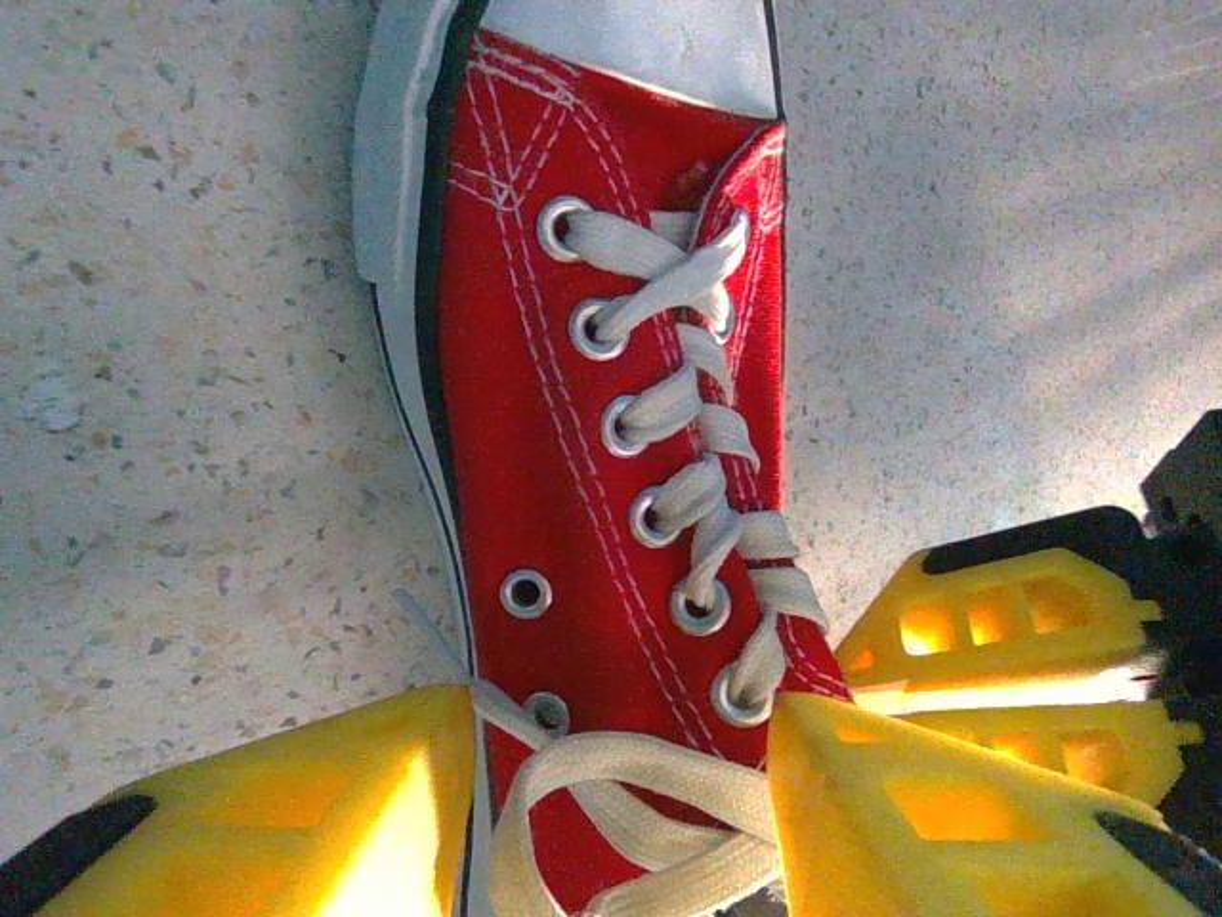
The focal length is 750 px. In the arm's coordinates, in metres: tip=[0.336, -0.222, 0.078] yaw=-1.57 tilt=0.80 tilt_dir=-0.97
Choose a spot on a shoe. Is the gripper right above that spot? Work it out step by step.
Shoe: at (575, 381)
Going straight down, the gripper lands at: (485, 661)
Offset right in the picture ≈ 0.010 m
Offset up in the picture ≈ 0.045 m
Picture right, in the arm's axes = (cos(yaw), sin(yaw)) = (cos(-1.57), sin(-1.57)) = (0.001, -1.000)
Picture up, in the arm's axes = (-sin(yaw), cos(yaw)) = (1.000, 0.001)
Move = offset right × picture right + offset up × picture up = 0.010 × (0.001, -1.000) + 0.045 × (1.000, 0.001) = (0.045, -0.010) m
Goal = tip + move = (0.336, -0.222) + (0.045, -0.010) = (0.381, -0.232) m
Length of the move = √(0.045² + (-0.010)²) = 0.046 m
Lined up (within 0.02 m)? 0.046 ≥ 0.02, so no
